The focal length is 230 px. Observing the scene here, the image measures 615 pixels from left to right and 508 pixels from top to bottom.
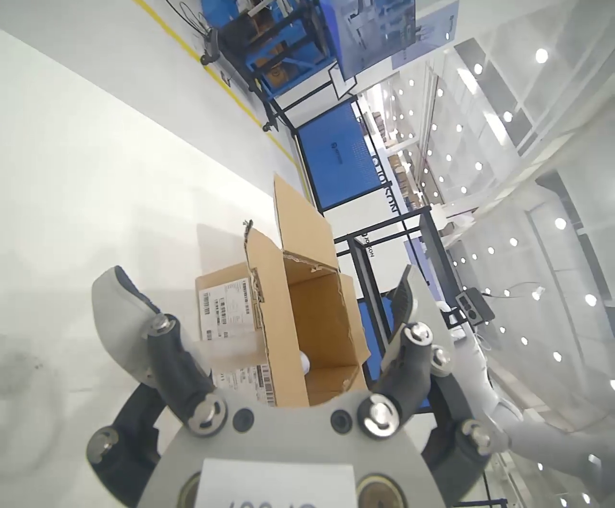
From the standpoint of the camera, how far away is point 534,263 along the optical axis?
13.739ft

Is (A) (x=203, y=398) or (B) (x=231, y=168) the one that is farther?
(B) (x=231, y=168)

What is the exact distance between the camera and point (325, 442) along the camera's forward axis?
0.171ft

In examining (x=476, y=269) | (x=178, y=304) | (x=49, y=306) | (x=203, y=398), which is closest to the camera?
(x=203, y=398)

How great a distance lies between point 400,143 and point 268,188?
3.942 metres

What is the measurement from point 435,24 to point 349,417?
4.186 meters

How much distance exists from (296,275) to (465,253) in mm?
6694

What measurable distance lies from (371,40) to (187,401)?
10.096 ft

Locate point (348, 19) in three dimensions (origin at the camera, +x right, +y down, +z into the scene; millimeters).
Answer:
(483, -2108, 1893)

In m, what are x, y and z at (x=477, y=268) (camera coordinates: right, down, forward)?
(4.509, 0.247, 5.467)

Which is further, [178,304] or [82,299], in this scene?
[178,304]

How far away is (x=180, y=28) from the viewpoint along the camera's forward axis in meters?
1.686

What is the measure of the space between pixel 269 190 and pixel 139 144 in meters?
2.017

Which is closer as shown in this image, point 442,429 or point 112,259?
point 442,429

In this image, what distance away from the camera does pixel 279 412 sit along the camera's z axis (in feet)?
0.193

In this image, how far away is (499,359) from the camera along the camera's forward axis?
469.1 centimetres

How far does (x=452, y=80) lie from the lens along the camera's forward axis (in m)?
3.879

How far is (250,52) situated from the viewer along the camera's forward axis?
212.5 cm

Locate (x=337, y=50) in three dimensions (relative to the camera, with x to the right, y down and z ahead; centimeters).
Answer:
(42.5, -201.5, 213.9)

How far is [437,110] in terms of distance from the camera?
180.08 inches

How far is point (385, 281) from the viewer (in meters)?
3.002

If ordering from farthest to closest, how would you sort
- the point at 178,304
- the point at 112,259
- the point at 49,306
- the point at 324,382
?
1. the point at 324,382
2. the point at 178,304
3. the point at 112,259
4. the point at 49,306

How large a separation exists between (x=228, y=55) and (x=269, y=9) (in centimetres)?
70.6
